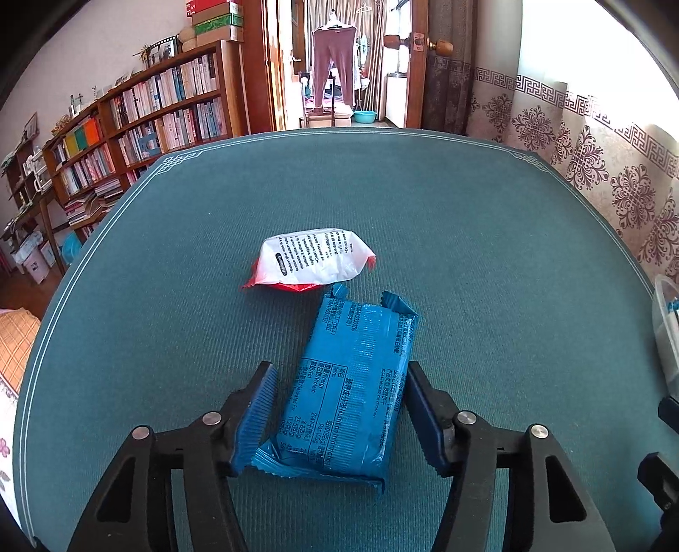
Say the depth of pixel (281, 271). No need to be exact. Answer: 12 centimeters.
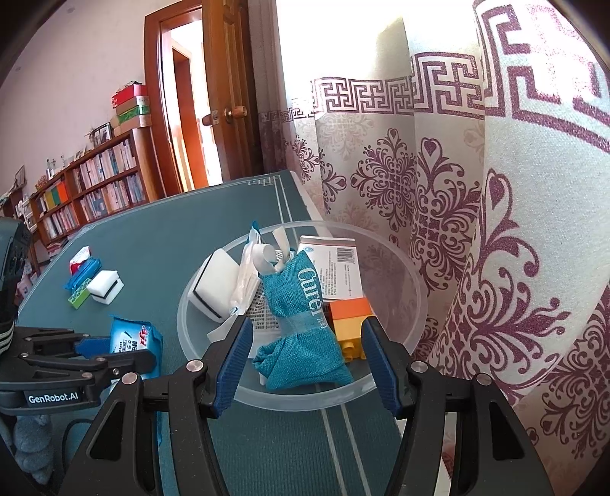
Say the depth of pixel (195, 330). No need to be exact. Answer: 18 centimeters.
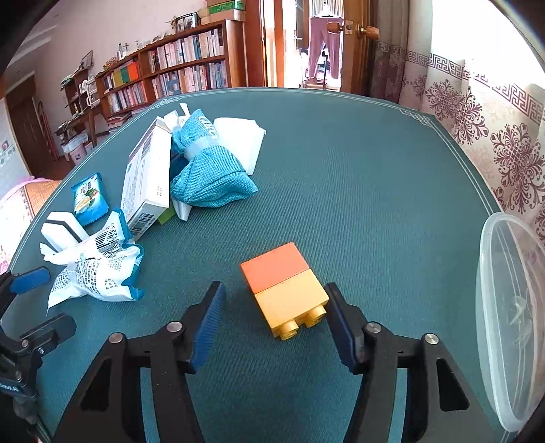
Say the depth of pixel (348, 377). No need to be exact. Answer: 9 centimeters.
